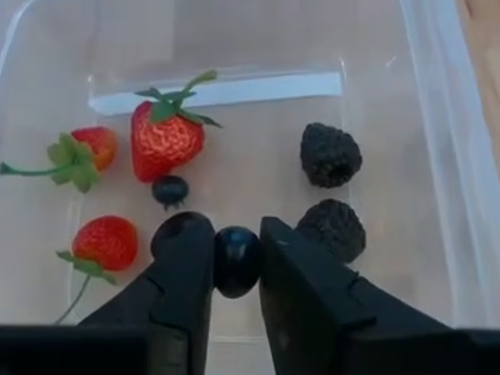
**Question:** Compute the distance from the fingertips to the dark round berry @ (239, 253).
**Answer:** 1.4 cm

